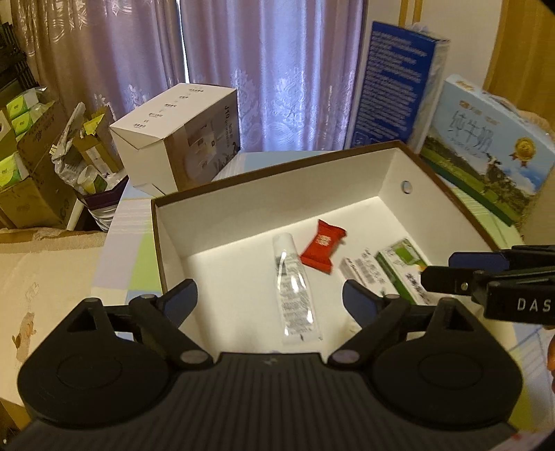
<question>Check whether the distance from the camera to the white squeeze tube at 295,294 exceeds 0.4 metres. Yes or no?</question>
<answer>no</answer>
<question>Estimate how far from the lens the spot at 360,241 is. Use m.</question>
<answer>about 0.361 metres</answer>
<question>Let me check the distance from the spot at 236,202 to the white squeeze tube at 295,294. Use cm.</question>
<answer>about 12.9 centimetres</answer>
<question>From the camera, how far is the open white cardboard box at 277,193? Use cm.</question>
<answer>about 31.7 centimetres</answer>
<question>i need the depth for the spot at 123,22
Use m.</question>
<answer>about 0.800 metres</answer>
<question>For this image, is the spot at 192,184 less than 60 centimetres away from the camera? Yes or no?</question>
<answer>yes</answer>
